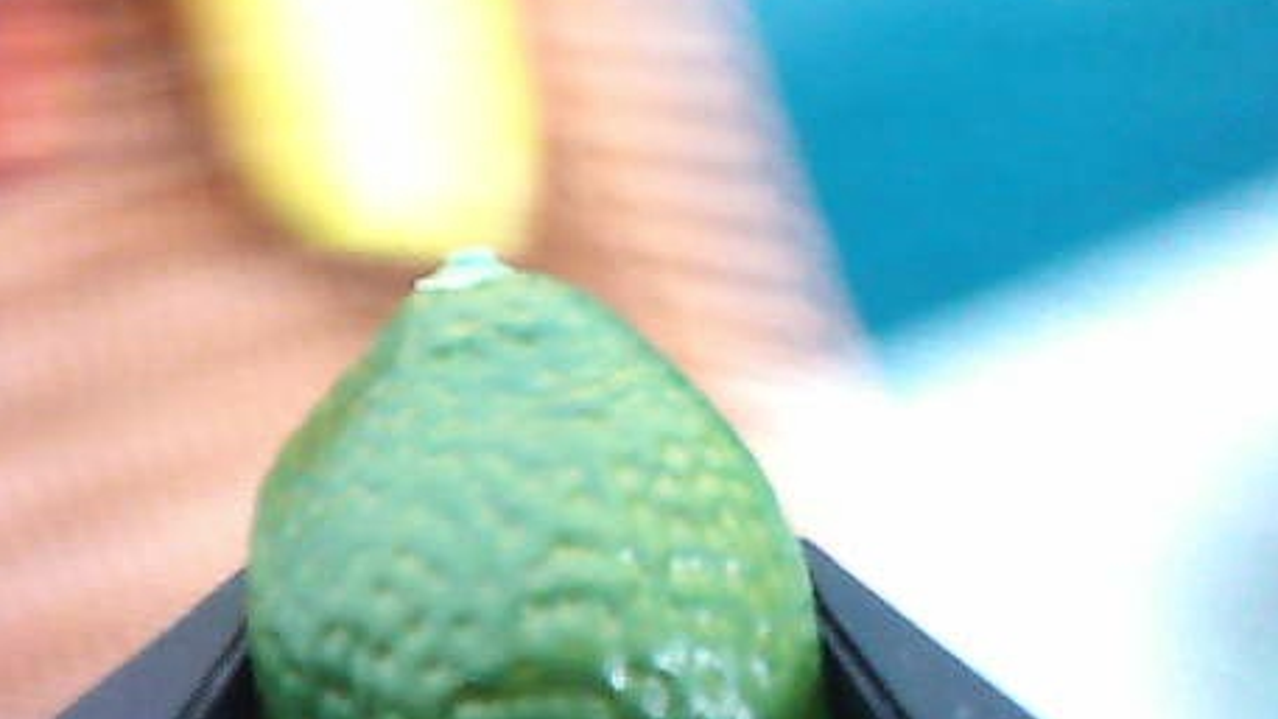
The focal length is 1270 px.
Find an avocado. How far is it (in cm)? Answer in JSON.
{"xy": [532, 625], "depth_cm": 8.3}
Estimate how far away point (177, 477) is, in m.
0.25
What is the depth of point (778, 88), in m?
0.30
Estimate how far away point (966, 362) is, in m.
0.29
